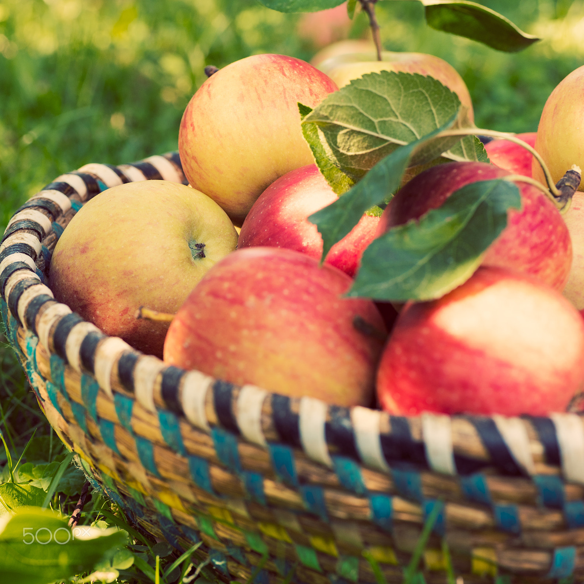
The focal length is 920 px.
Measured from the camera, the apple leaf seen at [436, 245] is 293 millimetres away.
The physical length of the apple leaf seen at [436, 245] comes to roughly 63 millimetres.
